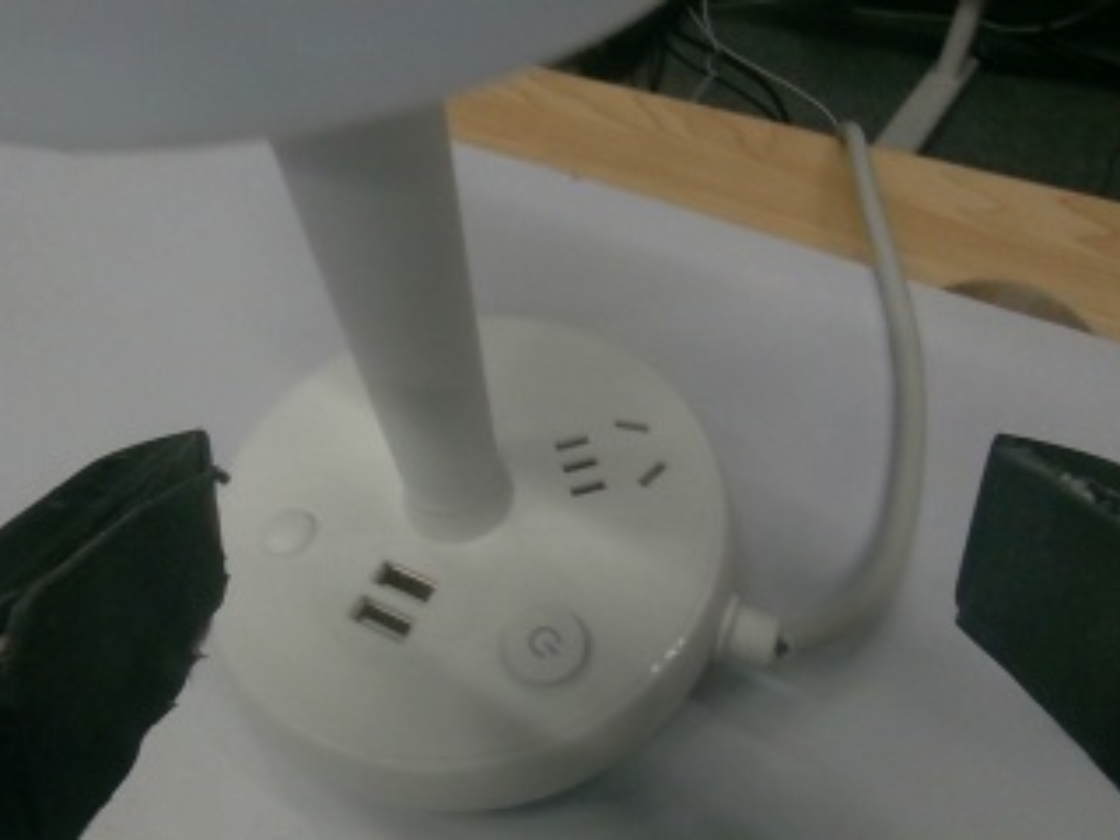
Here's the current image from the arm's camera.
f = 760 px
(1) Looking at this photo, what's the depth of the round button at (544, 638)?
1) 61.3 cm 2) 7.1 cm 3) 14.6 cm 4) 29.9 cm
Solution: 3)
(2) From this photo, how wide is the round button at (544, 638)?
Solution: 1.6 cm.
